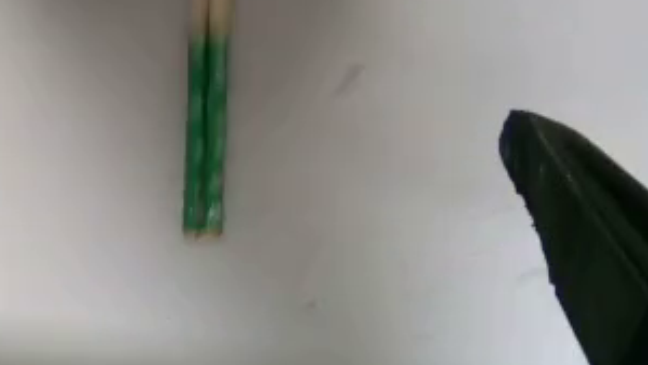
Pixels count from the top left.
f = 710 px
The spot at pixel (361, 33) sits 10 inches from the camera.
The vector from the spot at pixel (361, 33) to the spot at pixel (126, 273) has a length of 5 inches.
The spot at pixel (126, 273) appears at a camera distance of 10 inches.
Along the camera's viewing axis, the spot at pixel (61, 29) is 10 inches out.
